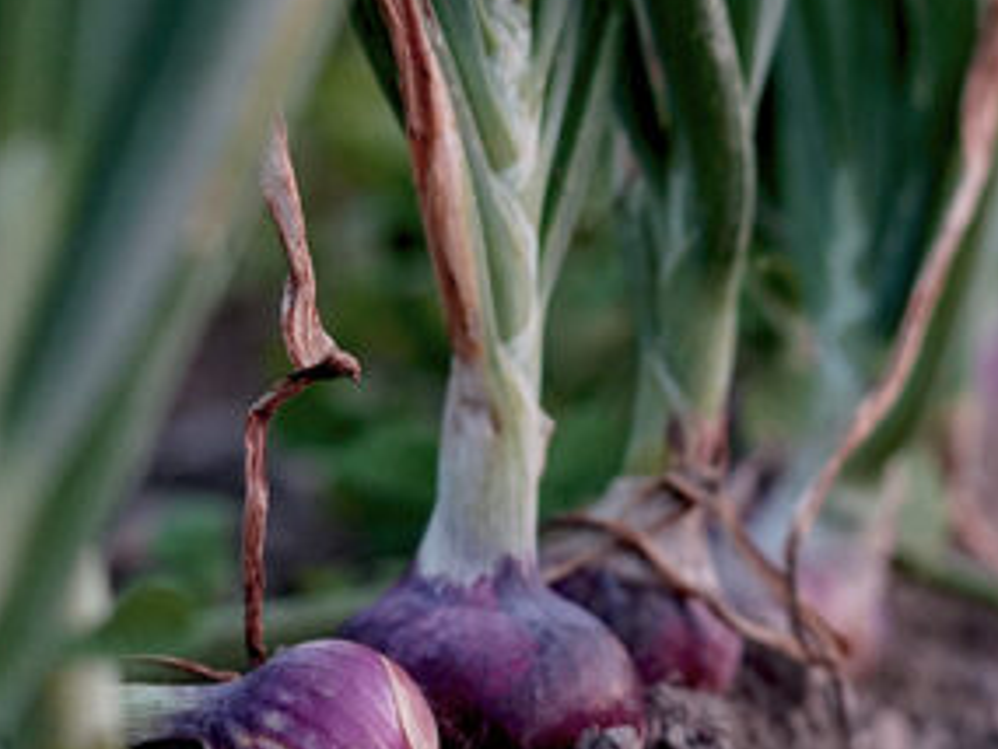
Tell me the distance from the viewpoint to the onion growing in ground at (488, 432). (Unit: cm) Just the number. Answer: 62.8
How far apart are the purple onion skin at (506, 666) and point (646, 537) in real space, point to point? (Unit: cm) Just the number. Answer: 9.1
Need depth of the curled dry leaf at (940, 250) from the camera. (Unit: cm) Just the number. Answer: 72.8
camera to point (646, 537) distance pls
(Unit: cm) Just the number. Answer: 68.5
Estimate depth: the purple onion skin at (506, 666). (Unit: cm) Just the number. Answer: 60.3
